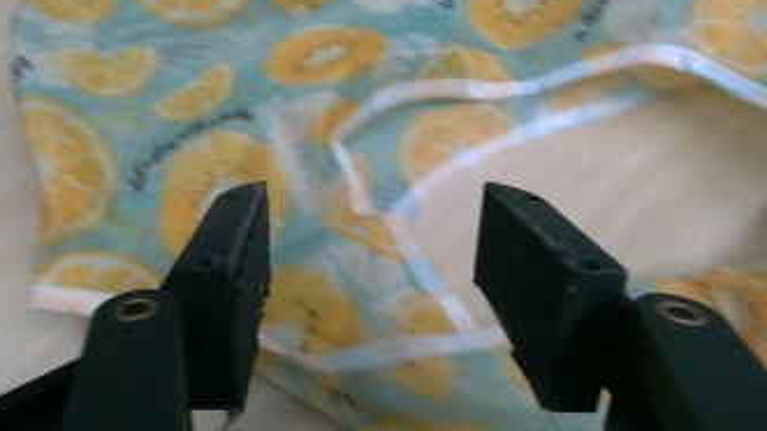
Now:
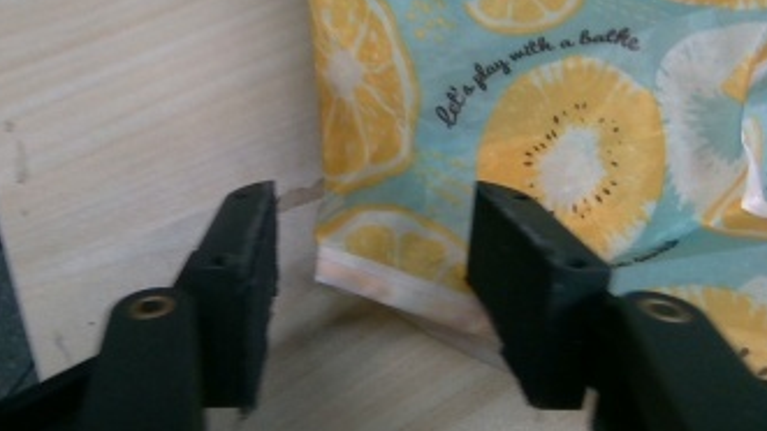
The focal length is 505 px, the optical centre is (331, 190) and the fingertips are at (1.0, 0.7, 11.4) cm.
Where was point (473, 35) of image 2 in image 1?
[154, 127]
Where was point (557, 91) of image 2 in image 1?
[208, 155]
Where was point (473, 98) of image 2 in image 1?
[153, 169]
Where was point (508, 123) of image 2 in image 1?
[179, 182]
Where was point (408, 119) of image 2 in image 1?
[106, 190]
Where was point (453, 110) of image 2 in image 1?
[139, 179]
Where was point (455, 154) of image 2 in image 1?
[143, 208]
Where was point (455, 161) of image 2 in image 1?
[144, 212]
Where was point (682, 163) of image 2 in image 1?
[301, 189]
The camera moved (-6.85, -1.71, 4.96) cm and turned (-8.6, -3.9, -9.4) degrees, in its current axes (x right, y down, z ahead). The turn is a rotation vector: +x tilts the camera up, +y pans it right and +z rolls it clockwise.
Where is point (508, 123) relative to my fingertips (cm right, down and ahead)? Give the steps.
In image 1: (179, 182)
Lens distortion: small
Without the rotation = (179, 182) rotated by (8.6, 3.9, 9.4) degrees = (223, 84)
Shift in x = 223 − 508 = -285 px
Pixels from centre = 223 − 331 = -108 px
Depth = (focal length × move right − pixels from centre × move ahead) / shift = (505 × (-6.85) − (-108) × 4.96) / (-285) = (-3459.25 − (-535.68)) / (-285) = -2923.57 / (-285) = 10.3 cm
Right of the camera = (x − centre x) × depth / focal length = (508 − 331) × 10.3 / 505 = 3.6 cm
Down from the camera = (y − centre y) × depth / focal length = (123 − 190) × 10.3 / 505 = -1.4 cm
From the fingertips = (right, down, depth) − fingertips = (3.6, -1.4, 10.3) − (1.0, 0.7, 11.4) = (2.6, -2.1, -1.1) cm
Between the fingers? no
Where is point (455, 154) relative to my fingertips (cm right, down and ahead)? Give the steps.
In image 1: (143, 208)
Lens distortion: small
Without the rotation = (143, 208) rotated by (8.6, 3.9, 9.4) degrees = (185, 105)
Shift in x = 185 − 455 = -270 px
Pixels from centre = 185 − 331 = -146 px
Depth = (focal length × move right − pixels from centre × move ahead) / shift = (505 × (-6.85) − (-146) × 4.96) / (-270) = (-3459.25 − (-724.16)) / (-270) = -2735.09 / (-270) = 10.1 cm
Right of the camera = (x − centre x) × depth / focal length = (455 − 331) × 10.1 / 505 = 2.5 cm
Down from the camera = (y − centre y) × depth / focal length = (154 − 190) × 10.1 / 505 = -0.7 cm
From the fingertips = (right, down, depth) − fingertips = (2.5, -0.7, 10.1) − (1.0, 0.7, 11.4) = (1.5, -1.4, -1.3) cm
Between the fingers? maybe
